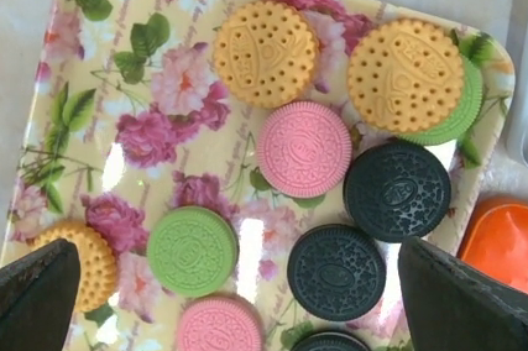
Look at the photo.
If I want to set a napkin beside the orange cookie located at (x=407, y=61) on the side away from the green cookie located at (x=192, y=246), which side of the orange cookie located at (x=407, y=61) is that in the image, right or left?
Right.
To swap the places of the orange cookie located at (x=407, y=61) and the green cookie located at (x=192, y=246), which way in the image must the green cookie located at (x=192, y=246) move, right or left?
Right.
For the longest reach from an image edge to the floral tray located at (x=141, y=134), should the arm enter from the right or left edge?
Right.
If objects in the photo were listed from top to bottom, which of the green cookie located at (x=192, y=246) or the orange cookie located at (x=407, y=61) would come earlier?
The orange cookie.
